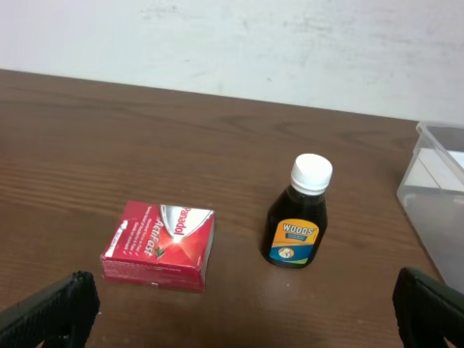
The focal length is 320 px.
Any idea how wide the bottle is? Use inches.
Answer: About 1.8 in.
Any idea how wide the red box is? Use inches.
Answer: About 3.2 in.
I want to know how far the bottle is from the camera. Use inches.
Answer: About 10.3 in.
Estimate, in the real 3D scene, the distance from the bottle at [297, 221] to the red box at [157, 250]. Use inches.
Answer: About 4.7 in.
